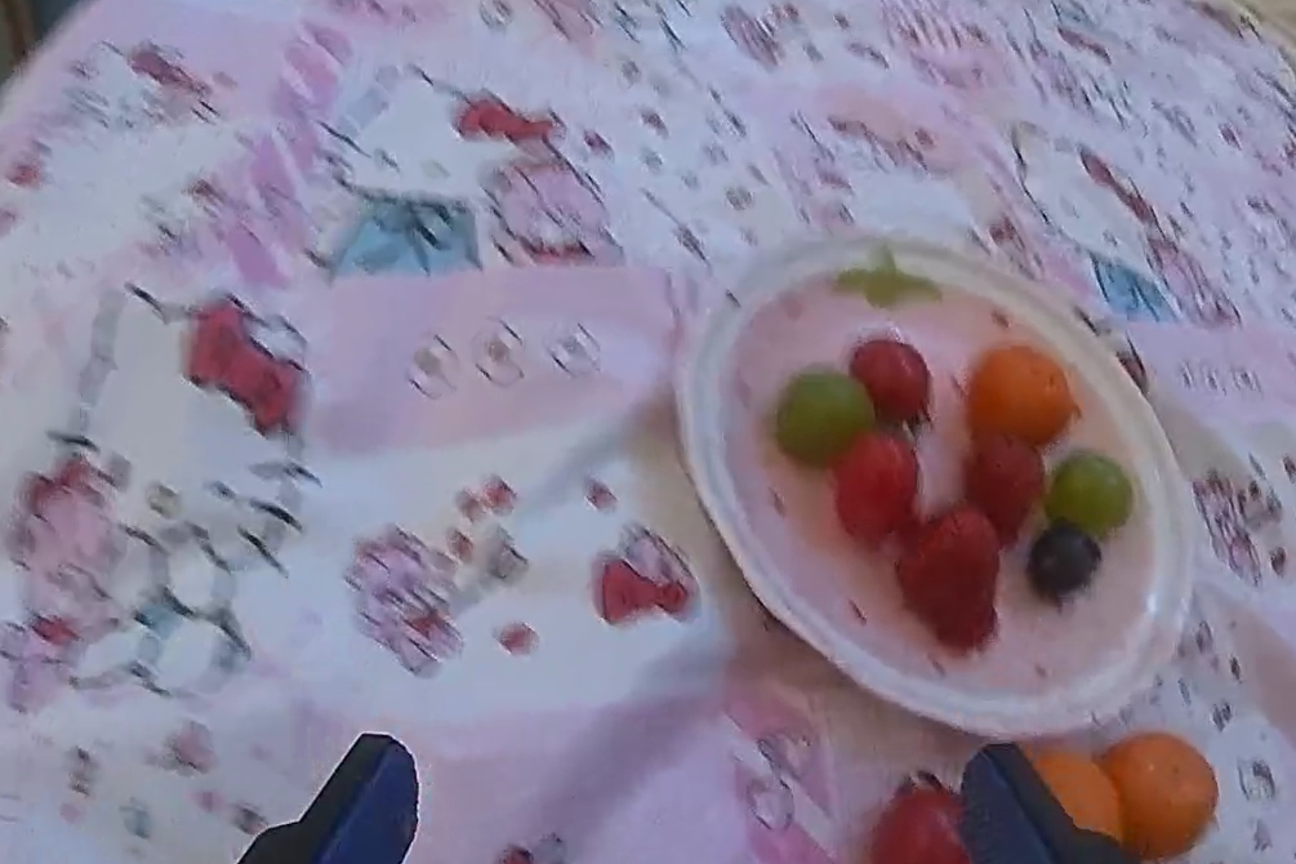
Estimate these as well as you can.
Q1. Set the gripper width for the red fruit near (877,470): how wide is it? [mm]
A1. 25 mm

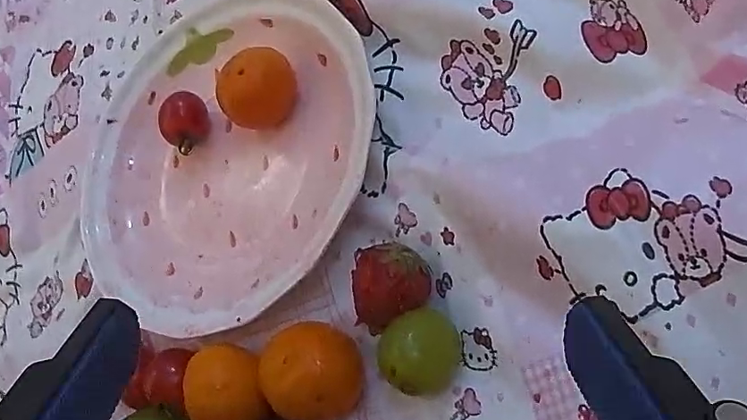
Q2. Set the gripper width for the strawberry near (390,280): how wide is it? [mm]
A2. 31 mm

